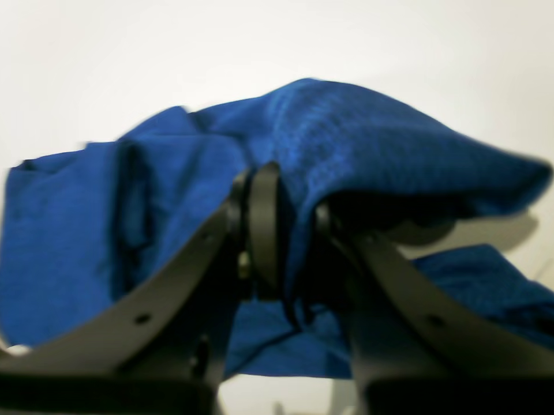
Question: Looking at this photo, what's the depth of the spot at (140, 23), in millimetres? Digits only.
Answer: 290

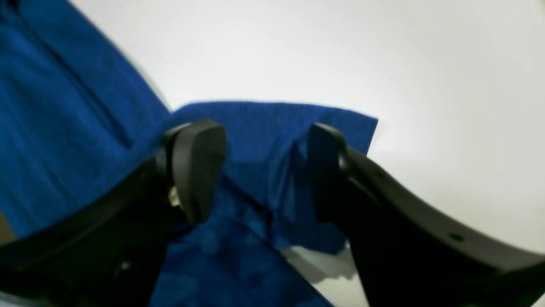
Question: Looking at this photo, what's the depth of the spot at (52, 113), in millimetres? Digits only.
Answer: 188

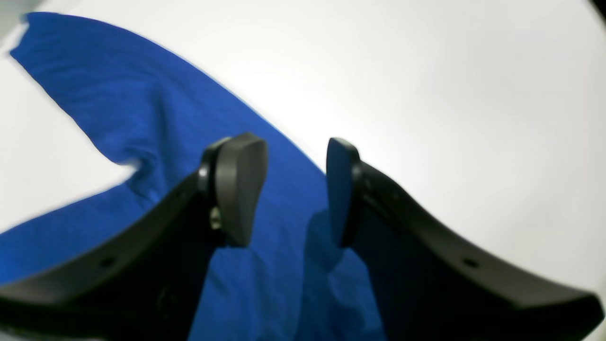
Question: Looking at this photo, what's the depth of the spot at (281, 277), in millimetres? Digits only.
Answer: 207

